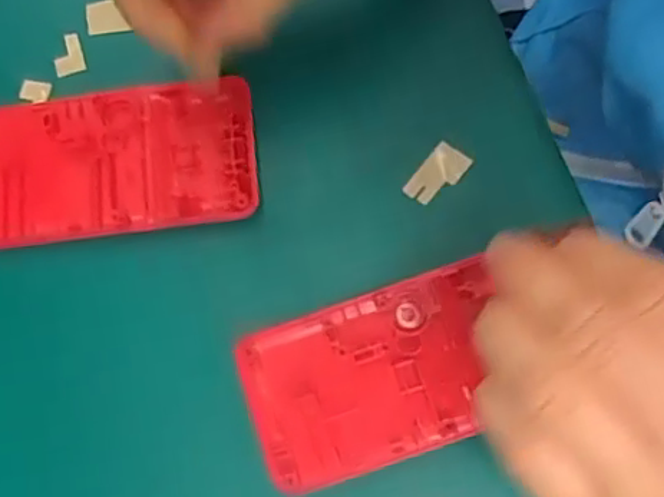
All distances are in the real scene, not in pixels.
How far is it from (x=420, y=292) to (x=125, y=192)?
0.13 m

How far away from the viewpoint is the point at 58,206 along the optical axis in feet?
1.08

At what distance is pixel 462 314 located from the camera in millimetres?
310

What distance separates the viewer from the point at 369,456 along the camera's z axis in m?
0.30

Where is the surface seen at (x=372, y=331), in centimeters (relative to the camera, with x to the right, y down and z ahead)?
(1.5, 3.2, 31.0)

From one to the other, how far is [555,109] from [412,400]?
7.79 inches

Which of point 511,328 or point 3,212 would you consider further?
point 3,212

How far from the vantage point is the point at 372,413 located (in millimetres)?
306

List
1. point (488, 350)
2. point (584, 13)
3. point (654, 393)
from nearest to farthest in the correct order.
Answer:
1. point (654, 393)
2. point (488, 350)
3. point (584, 13)

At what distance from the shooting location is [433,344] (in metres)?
0.31

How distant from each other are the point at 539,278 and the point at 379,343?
4.55 inches

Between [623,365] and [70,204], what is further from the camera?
[70,204]

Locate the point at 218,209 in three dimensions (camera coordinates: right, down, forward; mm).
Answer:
(-46, -16, 328)

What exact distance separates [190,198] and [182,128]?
31 mm

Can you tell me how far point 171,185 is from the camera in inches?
13.18

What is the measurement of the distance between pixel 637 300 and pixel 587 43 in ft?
0.87

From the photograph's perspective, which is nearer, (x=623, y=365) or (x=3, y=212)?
(x=623, y=365)

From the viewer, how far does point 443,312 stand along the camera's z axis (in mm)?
312

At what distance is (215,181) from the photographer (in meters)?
0.34

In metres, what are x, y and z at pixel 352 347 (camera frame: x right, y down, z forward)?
(0.008, 0.038, 0.310)

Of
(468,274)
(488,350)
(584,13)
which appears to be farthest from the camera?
(584,13)

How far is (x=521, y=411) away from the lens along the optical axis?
187 millimetres
